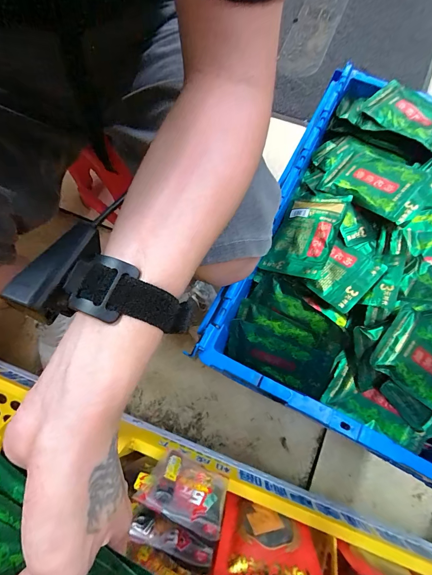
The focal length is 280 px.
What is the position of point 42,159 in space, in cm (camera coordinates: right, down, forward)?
(-24.1, -17.7, 39.2)

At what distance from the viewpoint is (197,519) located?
29.4cm

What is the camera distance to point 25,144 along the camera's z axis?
36.9 centimetres

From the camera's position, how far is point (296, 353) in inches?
15.81

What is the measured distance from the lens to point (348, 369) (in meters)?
0.41

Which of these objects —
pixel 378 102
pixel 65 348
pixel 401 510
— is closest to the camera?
pixel 65 348

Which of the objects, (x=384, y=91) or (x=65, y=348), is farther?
(x=384, y=91)

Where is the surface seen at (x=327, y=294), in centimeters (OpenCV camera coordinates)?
(16.3, 1.0, 41.3)

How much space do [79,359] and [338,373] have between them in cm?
38.6

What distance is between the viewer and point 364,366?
393 mm

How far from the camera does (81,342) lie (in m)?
0.15

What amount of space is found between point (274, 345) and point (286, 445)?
0.39m

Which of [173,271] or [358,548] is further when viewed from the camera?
[358,548]

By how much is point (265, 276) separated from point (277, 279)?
0.02 m

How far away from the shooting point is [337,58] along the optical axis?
3.512 ft

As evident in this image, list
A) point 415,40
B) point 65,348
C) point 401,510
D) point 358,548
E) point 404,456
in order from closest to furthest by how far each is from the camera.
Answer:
point 65,348, point 404,456, point 358,548, point 401,510, point 415,40

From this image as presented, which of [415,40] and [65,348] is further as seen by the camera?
[415,40]

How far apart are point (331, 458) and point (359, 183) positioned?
579 mm

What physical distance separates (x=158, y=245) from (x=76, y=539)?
150 mm

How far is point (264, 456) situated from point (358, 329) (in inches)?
17.47

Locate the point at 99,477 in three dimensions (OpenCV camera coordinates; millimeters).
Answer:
(-60, 97, 144)

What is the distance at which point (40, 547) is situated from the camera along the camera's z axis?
0.13m

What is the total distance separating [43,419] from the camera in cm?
14.3
